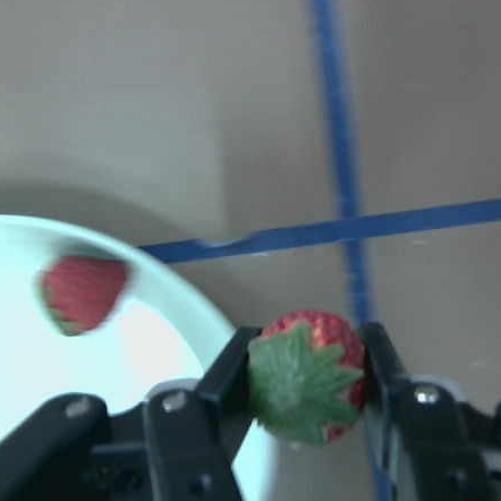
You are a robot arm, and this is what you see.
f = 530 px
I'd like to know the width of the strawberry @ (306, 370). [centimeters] 2.9
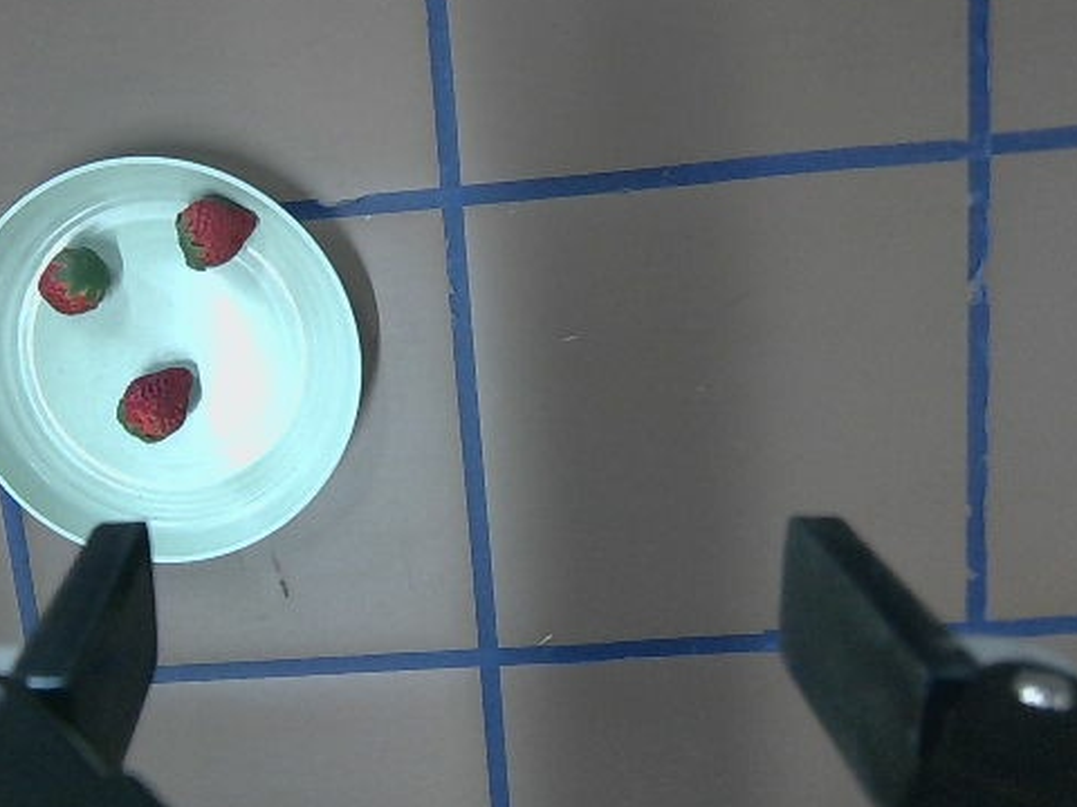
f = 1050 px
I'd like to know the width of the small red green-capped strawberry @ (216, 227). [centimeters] 3.4
